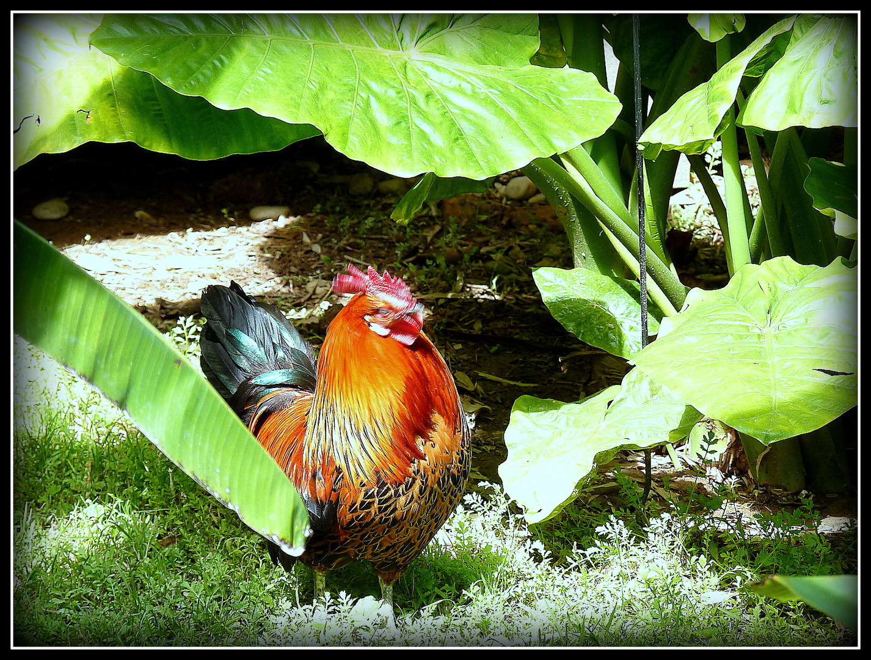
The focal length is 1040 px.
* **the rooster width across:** 8.3 inches
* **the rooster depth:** 43.4 inches
